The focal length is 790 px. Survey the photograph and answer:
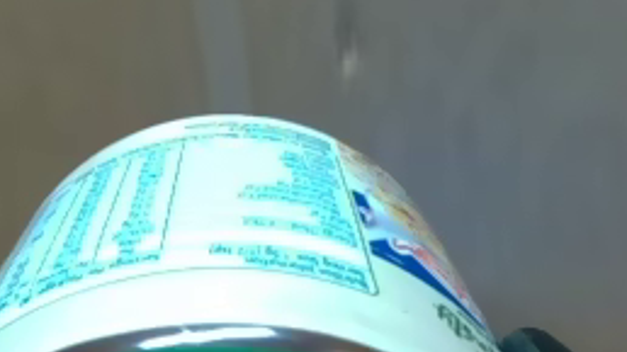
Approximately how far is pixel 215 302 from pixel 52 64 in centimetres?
19.9

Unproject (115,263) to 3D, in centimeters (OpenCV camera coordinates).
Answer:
(-2.0, 0.9, 7.8)

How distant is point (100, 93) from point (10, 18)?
0.039 m

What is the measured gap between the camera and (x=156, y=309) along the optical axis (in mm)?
71

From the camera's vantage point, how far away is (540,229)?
22.3cm

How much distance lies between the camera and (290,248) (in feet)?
0.263

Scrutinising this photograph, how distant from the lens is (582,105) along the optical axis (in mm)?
203

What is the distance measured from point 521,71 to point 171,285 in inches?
5.92

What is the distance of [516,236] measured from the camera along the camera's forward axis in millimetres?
226

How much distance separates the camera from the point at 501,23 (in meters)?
0.200

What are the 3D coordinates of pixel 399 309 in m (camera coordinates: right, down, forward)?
(0.008, 0.012, 0.078)

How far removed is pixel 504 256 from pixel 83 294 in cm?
17.3

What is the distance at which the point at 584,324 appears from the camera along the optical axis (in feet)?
0.764

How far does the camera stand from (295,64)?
222mm

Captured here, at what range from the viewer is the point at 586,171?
0.694ft

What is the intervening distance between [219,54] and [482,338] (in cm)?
15.8

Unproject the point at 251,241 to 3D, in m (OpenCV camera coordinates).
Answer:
(-0.006, 0.006, 0.080)
